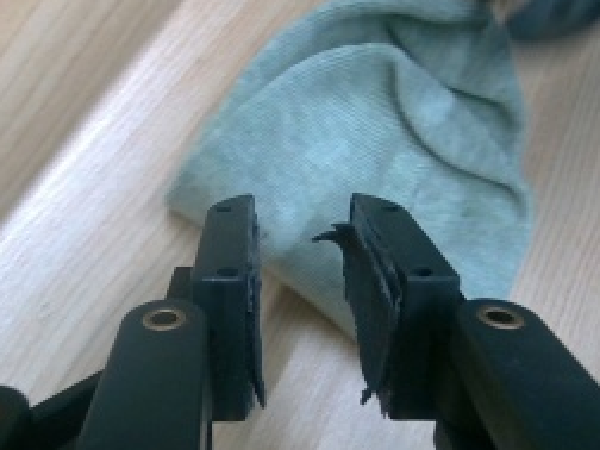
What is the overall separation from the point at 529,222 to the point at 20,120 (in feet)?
0.441

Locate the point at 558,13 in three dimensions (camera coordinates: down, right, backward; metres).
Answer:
(-0.037, 0.045, -0.094)

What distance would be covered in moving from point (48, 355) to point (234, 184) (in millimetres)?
58

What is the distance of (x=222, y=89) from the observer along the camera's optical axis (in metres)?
0.149

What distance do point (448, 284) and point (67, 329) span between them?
8.7 cm

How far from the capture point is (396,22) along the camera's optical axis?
147mm

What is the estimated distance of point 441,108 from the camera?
0.138 meters

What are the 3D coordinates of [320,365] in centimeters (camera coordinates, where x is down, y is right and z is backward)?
(3.5, 0.5, -12.7)

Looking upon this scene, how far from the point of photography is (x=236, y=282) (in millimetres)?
72

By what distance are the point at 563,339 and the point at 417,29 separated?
9.4 centimetres

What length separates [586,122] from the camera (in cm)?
17.7

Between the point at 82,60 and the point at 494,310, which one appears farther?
the point at 82,60

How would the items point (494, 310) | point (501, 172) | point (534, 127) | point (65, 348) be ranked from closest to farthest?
point (494, 310)
point (65, 348)
point (501, 172)
point (534, 127)

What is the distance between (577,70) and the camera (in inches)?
7.27

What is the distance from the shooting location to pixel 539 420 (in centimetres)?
5.2

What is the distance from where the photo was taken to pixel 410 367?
7.6 centimetres

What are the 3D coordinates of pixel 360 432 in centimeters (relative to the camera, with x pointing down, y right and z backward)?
(5.0, 1.4, -12.3)

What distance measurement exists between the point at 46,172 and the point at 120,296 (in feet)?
0.124

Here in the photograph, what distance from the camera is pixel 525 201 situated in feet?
0.450

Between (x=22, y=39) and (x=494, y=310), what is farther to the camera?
(x=22, y=39)

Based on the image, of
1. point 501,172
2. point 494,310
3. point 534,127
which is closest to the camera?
point 494,310

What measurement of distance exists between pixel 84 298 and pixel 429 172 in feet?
0.302
